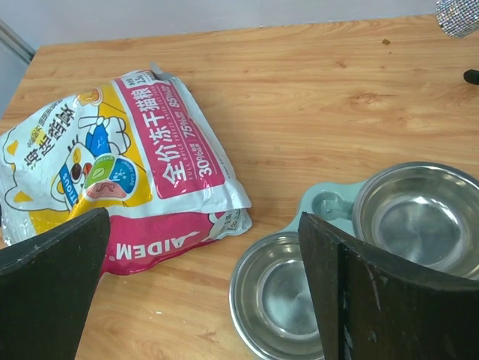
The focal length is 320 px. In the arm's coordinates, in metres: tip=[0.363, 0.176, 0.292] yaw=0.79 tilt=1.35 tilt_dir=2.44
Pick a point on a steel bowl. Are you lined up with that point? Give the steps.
Steel bowl: pixel (429, 214)
Where the gripper would land if it went straight down: (284, 289)
Offset right in the image ≈ 0.166 m
Offset up in the image ≈ 0.071 m
Image right, in the arm's axes = (cos(yaw), sin(yaw)) = (cos(0.79), sin(0.79)) = (0.704, 0.710)
Image up, in the arm's axes = (-sin(yaw), cos(yaw)) = (-0.710, 0.704)
Move = offset right × image right + offset up × image up = 0.166 × (0.704, 0.710) + 0.071 × (-0.710, 0.704) = (0.066, 0.168) m
Goal = tip + move = (0.363, 0.176) + (0.066, 0.168) = (0.429, 0.344) m
Distance to move = √(0.066² + 0.168²) = 0.180 m
Lined up (within 0.02 m)? 0.180 ≥ 0.02, so no
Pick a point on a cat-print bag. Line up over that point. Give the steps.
Cat-print bag: pixel (116, 149)
Where the gripper would land if it went straight down: (284, 289)
Offset right in the image ≈ -0.153 m
Offset up in the image ≈ 0.137 m
Image right, in the arm's axes = (cos(yaw), sin(yaw)) = (cos(0.79), sin(0.79)) = (0.704, 0.710)
Image up, in the arm's axes = (-sin(yaw), cos(yaw)) = (-0.710, 0.704)
Move = offset right × image right + offset up × image up = -0.153 × (0.704, 0.710) + 0.137 × (-0.710, 0.704) = (-0.205, -0.012) m
Goal = tip + move = (0.363, 0.176) + (-0.205, -0.012) = (0.158, 0.164) m
Distance to move = √((-0.205)² + (-0.012)²) = 0.205 m
Already lined up (within 0.02 m)? 0.205 ≥ 0.02, so no
